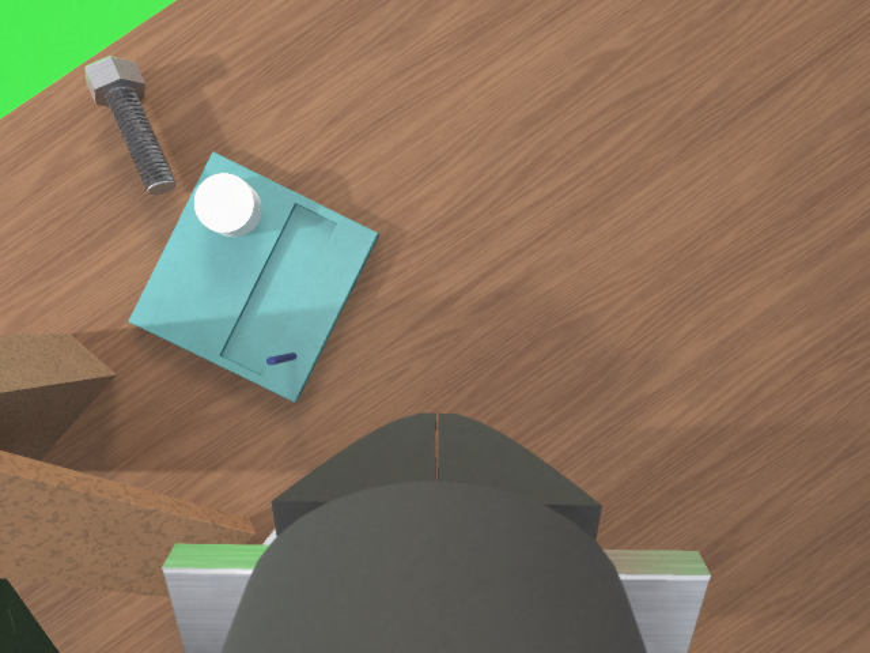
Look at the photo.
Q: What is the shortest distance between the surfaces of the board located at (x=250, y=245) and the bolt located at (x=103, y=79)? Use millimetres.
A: 9
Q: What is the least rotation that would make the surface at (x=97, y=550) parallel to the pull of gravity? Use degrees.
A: 44
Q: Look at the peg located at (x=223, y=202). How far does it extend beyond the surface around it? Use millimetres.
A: 15
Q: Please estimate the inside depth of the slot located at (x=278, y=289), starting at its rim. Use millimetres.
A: 4
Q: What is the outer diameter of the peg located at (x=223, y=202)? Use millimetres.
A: 31
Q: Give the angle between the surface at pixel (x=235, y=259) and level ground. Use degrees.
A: 0
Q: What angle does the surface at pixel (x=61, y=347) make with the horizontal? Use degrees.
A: 90
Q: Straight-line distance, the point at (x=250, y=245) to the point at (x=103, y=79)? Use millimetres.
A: 110
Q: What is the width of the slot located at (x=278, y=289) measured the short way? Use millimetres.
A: 26
